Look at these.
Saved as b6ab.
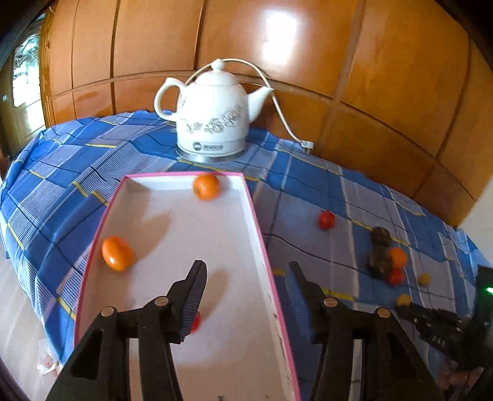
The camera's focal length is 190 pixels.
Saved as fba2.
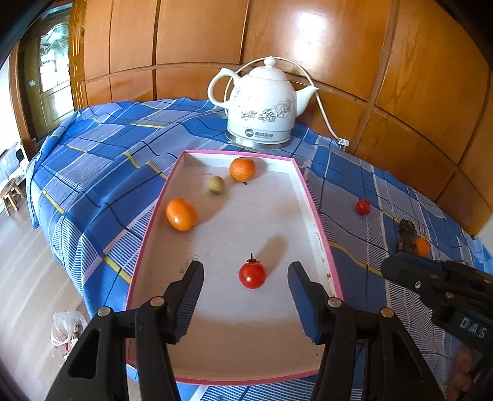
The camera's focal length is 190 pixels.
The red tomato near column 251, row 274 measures 2.5 centimeters across.
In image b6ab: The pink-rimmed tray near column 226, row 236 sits 23.2 centimeters from the camera.
